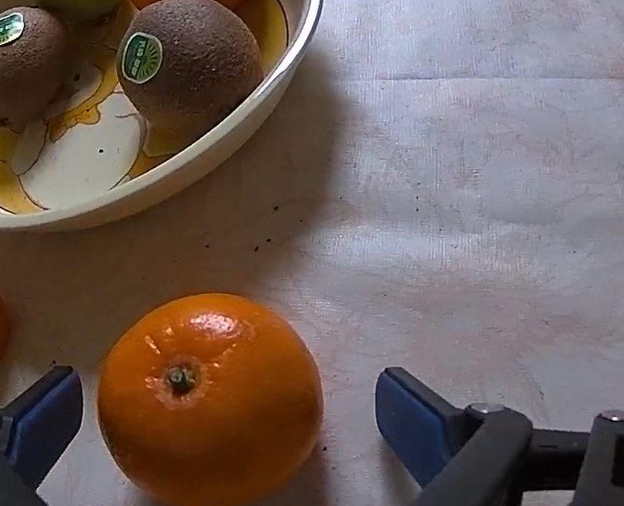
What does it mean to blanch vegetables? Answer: Boil briefly, then chill quickly
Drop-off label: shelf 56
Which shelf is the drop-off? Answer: The drop-off is shelf 56.
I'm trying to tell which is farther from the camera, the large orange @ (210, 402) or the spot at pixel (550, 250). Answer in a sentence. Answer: Between the large orange @ (210, 402) and the spot at pixel (550, 250), the object deeper in the scene is the spot at pixel (550, 250).
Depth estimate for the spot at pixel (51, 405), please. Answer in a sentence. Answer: From the viewpoint of this photo, the spot at pixel (51, 405) is 11.3 centimeters away.
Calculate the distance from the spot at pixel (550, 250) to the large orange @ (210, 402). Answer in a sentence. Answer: The straight-line distance between the spot at pixel (550, 250) and the large orange @ (210, 402) is 11.8 centimeters.
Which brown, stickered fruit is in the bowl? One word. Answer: Kiwis
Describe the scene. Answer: An orange citrus fruit sits on a pale, creased surface between two dark gripper fingers with blue pads. At the upper left is part of a decorated bowl holding brown kiwis with stickers and other fruit.
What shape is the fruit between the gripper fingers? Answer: It is round and slightly flattened.
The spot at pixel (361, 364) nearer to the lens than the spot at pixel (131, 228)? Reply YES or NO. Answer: YES.
